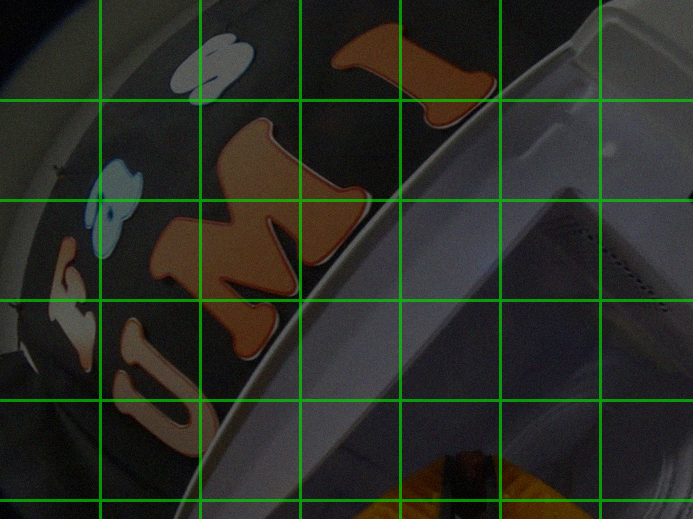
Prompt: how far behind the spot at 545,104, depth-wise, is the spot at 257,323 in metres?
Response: I'd say 0.517 metres.

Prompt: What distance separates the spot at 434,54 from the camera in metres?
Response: It's about 0.535 metres away.

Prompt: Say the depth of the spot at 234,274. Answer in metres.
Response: Roughly 0.598 metres from the viewpoint.

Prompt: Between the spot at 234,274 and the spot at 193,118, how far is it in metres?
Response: Just about 0.385 metres.

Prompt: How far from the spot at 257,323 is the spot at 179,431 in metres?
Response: I get 0.348 metres.

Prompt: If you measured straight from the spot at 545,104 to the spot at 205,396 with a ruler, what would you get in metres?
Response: Roughly 0.711 metres.

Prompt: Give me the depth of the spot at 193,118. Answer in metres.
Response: 0.655 metres, roughly.

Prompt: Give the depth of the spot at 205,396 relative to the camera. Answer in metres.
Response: 0.612 metres or so.

